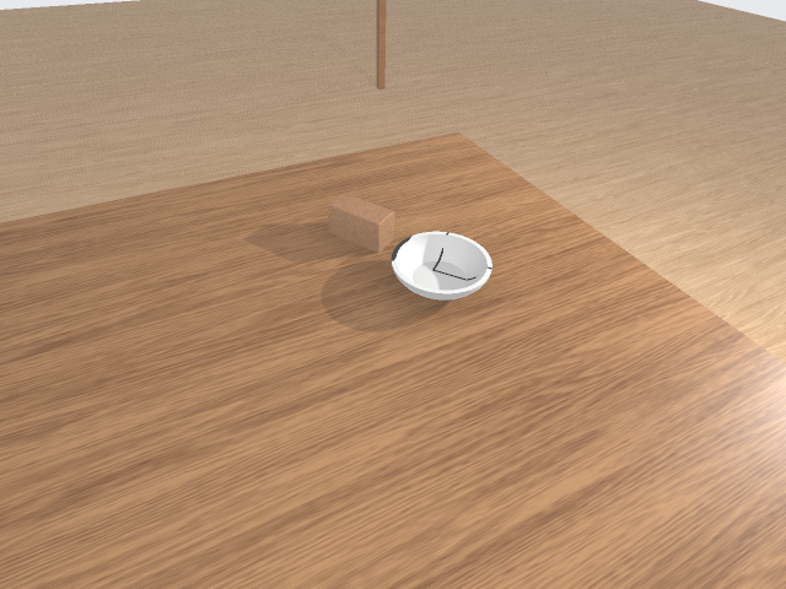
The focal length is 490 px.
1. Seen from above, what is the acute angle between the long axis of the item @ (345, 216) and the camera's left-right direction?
Approx. 32 degrees.
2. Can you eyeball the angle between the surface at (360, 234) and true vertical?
Approx. 0 degrees.
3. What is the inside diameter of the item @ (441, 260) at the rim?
Approx. 7 centimeters.
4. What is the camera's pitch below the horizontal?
Approx. 42 degrees.
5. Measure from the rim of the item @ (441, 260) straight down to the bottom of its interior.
Approx. 2 centimeters.
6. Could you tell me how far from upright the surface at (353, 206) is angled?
Approx. 88 degrees.
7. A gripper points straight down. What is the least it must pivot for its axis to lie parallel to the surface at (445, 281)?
Approx. 90 degrees.
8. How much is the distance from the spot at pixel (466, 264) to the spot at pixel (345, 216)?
Approx. 12 centimeters.
